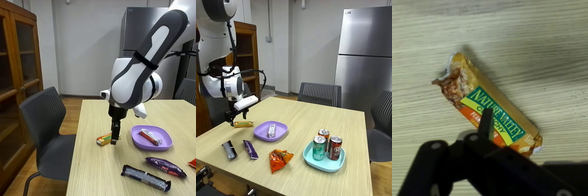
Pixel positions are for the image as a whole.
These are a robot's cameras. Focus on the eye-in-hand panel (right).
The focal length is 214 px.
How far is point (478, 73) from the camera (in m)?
0.206
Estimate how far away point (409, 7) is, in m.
0.194
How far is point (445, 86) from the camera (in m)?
0.202
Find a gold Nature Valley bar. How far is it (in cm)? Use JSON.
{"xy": [505, 117], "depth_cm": 21.6}
